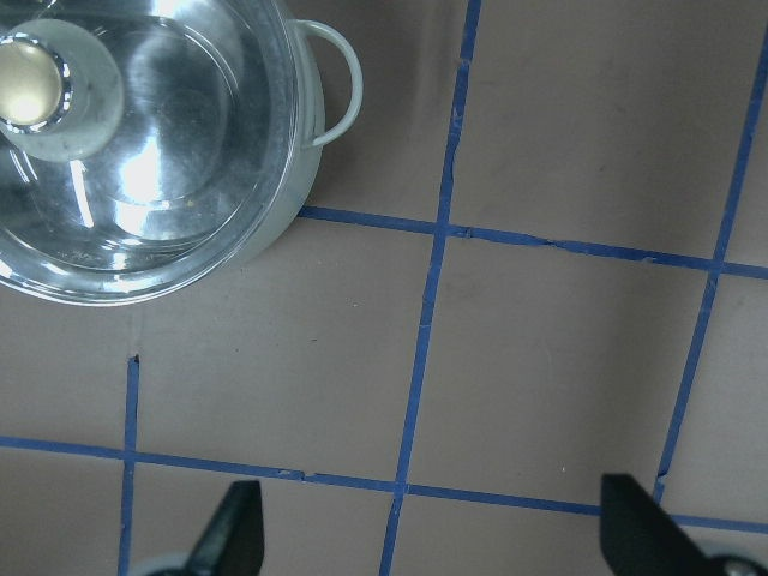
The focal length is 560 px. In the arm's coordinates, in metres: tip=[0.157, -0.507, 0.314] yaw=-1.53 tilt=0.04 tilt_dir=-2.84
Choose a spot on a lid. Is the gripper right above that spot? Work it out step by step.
Lid: pixel (148, 111)
Spot straight below the gripper: (397, 300)
Offset right in the image: about -0.171 m
Offset up in the image: about 0.147 m
Image right, in the arm's axes = (cos(yaw), sin(yaw)) = (cos(-1.53), sin(-1.53)) = (0.041, -0.999)
Image up, in the arm's axes = (-sin(yaw), cos(yaw)) = (0.999, 0.041)
Move = offset right * image right + offset up * image up = -0.171 * (0.041, -0.999) + 0.147 * (0.999, 0.041) = (0.140, 0.177) m
Goal = tip + move = (0.157, -0.507) + (0.140, 0.177) = (0.297, -0.330) m
Distance to move = sqrt(0.140^2 + 0.177^2) = 0.226 m
Lined up (within 0.02 m)? 0.226 >= 0.02, so no
